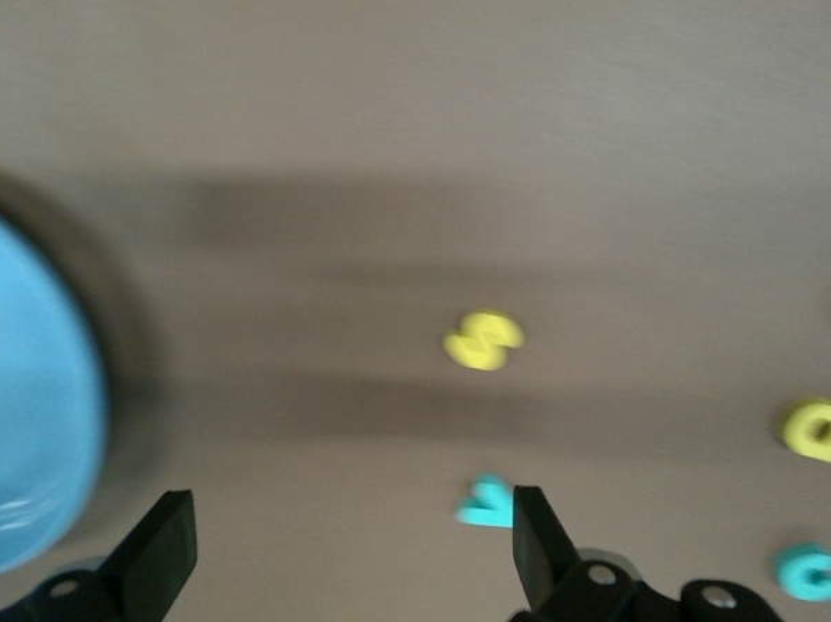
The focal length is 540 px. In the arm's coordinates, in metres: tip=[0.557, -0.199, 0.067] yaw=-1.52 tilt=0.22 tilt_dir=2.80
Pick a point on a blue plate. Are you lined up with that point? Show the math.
Blue plate: pixel (22, 372)
Going straight down, the gripper lands at: (380, 389)
Error right in the image ≈ -0.159 m
Error up in the image ≈ 0.008 m
Image right, in the arm's axes = (cos(yaw), sin(yaw)) = (cos(-1.52), sin(-1.52)) = (0.051, -0.999)
Image up, in the arm's axes = (-sin(yaw), cos(yaw)) = (0.999, 0.051)
Move = error right · image right + error up · image up = -0.159 · (0.051, -0.999) + 0.008 · (0.999, 0.051) = (0.000, 0.159) m
Goal = tip + move = (0.557, -0.199) + (0.000, 0.159) = (0.557, -0.040) m
Length of the move = √(0.000² + 0.159²) = 0.159 m
Lined up (within 0.02 m)? 0.159 ≥ 0.02, so no
